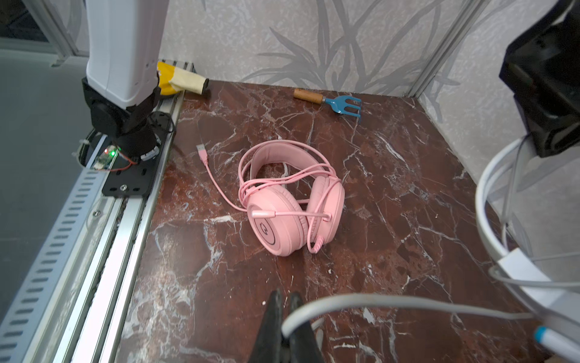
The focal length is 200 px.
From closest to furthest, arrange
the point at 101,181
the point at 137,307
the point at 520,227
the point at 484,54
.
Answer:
the point at 137,307 → the point at 101,181 → the point at 520,227 → the point at 484,54

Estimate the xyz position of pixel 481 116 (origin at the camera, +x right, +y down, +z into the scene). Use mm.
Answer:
(511, -159, 522)

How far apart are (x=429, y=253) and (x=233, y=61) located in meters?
0.652

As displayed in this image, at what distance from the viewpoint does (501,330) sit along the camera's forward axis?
32.6 cm

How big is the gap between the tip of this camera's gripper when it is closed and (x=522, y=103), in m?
0.258

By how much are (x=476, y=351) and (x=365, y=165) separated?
13.23 inches

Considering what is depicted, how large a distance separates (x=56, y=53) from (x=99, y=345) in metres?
0.656

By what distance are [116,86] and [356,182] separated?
42.5 centimetres

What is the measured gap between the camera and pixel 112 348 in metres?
0.247

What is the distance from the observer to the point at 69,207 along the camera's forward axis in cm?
32.4

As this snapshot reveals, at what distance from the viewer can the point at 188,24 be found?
0.520 meters

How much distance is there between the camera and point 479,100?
0.529m

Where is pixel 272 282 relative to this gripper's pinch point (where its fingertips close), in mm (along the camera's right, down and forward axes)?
(-14, 92, 219)

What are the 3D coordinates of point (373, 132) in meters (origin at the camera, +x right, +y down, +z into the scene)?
(0.241, -0.124, 0.543)

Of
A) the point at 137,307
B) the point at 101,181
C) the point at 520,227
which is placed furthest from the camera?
the point at 520,227

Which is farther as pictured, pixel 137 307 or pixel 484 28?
pixel 484 28

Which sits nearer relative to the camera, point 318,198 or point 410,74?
point 318,198

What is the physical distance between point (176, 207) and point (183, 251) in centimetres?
7.8

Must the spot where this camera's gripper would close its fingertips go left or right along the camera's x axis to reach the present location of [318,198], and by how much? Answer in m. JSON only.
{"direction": "right", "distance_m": 0.052}

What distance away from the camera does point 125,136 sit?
13.12 inches

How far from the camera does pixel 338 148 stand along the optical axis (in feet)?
1.617

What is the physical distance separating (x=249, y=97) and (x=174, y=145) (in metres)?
0.227

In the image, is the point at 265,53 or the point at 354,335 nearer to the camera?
the point at 354,335

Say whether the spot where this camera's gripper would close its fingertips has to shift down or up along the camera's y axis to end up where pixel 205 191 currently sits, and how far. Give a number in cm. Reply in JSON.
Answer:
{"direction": "up", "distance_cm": 3.6}

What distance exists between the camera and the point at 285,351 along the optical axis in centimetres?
6.3

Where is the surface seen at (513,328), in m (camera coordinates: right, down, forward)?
(0.375, 0.220, 0.329)

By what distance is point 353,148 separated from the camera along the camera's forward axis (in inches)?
19.71
